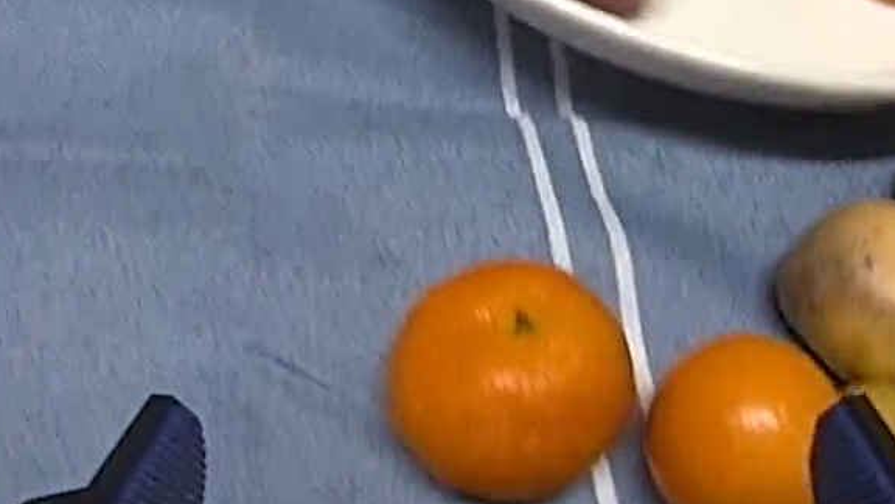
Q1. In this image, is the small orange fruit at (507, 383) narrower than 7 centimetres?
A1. Yes

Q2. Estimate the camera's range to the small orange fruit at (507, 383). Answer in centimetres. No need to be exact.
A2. 16 centimetres

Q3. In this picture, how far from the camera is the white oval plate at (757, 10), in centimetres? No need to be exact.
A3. 26 centimetres

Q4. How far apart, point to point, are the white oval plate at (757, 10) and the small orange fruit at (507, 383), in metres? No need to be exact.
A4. 0.15 metres

